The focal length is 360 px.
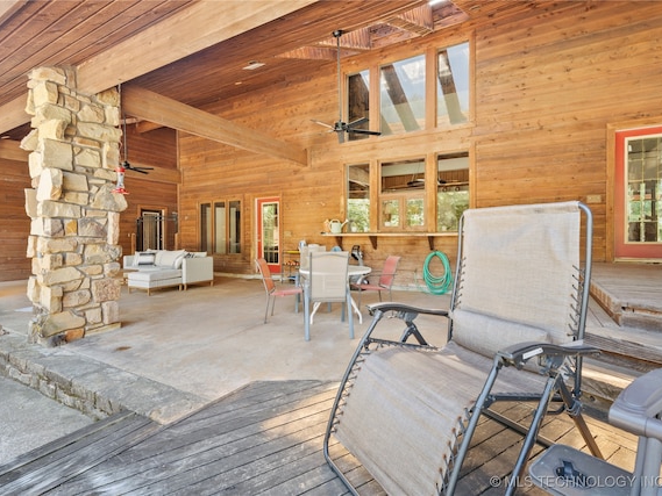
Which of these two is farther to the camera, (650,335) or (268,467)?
(650,335)

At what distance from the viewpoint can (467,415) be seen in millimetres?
1089

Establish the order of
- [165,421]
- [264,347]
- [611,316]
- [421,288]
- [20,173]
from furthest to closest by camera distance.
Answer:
[20,173], [421,288], [264,347], [611,316], [165,421]

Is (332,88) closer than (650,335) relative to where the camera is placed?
No

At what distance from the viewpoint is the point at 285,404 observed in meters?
2.06

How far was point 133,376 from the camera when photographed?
2.53m

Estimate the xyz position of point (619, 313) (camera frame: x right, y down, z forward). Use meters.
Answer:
(1.81, 0.41, 2.26)

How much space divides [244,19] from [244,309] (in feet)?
11.5

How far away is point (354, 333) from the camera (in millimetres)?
3606

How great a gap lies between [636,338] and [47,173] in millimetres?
4739

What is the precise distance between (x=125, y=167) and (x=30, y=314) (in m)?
3.53

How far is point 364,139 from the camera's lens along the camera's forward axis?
23.8 ft

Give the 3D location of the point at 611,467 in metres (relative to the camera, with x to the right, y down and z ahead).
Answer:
(0.86, 0.68, 1.10)

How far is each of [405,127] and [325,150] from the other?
1747 mm

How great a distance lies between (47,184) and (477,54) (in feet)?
21.0

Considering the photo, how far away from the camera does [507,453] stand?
1.57m

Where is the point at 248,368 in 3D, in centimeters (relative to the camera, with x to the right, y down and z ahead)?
(-62, 91, 269)

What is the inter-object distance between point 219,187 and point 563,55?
7.76 m

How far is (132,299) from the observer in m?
5.94

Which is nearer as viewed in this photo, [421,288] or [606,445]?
[606,445]

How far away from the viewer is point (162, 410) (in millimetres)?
2006

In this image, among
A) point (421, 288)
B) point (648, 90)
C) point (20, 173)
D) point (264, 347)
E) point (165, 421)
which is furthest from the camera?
point (20, 173)

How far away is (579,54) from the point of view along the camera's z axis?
5.36 meters
